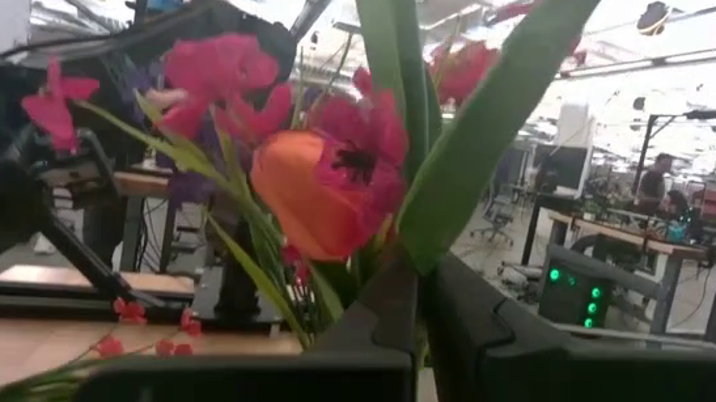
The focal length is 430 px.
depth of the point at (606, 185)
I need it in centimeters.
Around 364.6 cm.

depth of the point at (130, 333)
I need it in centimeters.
Around 54.7 cm.

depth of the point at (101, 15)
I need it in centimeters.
Around 385.6 cm.

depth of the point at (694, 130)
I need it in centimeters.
Around 333.9 cm.

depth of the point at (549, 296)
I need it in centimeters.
Around 349.5 cm.

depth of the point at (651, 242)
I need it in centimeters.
Around 289.7 cm.

